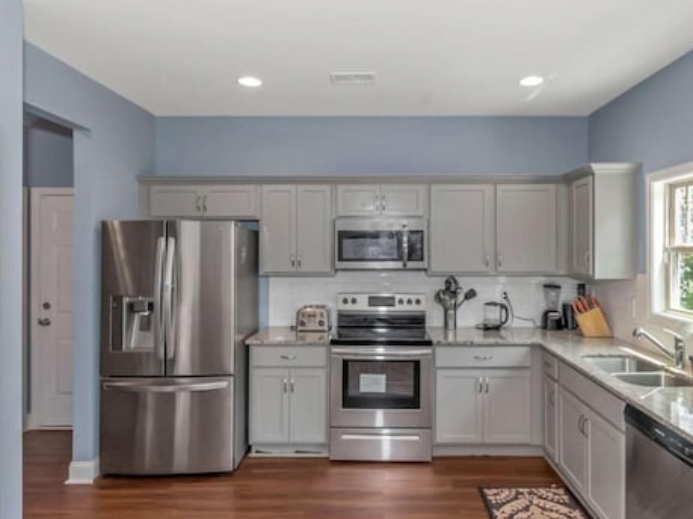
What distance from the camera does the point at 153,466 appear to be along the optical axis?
150 inches

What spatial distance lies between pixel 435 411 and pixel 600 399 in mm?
1437

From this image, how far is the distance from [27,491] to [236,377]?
1.48m

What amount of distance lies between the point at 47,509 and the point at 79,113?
248cm

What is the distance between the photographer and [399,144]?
4.54 m

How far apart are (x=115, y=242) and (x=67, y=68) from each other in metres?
1.14

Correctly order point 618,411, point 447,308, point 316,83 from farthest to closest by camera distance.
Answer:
1. point 447,308
2. point 316,83
3. point 618,411

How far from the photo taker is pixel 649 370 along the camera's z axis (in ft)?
10.2

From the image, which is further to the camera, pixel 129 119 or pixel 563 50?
pixel 129 119

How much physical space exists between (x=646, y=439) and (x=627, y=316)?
1715 millimetres

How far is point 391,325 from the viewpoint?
14.5 ft

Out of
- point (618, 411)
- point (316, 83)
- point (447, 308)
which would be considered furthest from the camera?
point (447, 308)

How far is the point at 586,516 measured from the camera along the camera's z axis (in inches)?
122

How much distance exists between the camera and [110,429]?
3.84 metres

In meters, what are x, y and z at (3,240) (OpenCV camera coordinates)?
(-1.52, -0.09, 2.50)

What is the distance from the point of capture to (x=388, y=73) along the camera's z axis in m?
3.38

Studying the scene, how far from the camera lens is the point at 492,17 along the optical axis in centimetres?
252

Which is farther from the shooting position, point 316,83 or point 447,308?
point 447,308

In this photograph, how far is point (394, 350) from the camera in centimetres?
398

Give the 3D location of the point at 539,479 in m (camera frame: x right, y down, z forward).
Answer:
(1.34, 1.51, 3.63)

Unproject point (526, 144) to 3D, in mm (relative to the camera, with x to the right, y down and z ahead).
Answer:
(1564, -1005, 4480)

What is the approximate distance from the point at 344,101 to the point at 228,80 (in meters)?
0.90
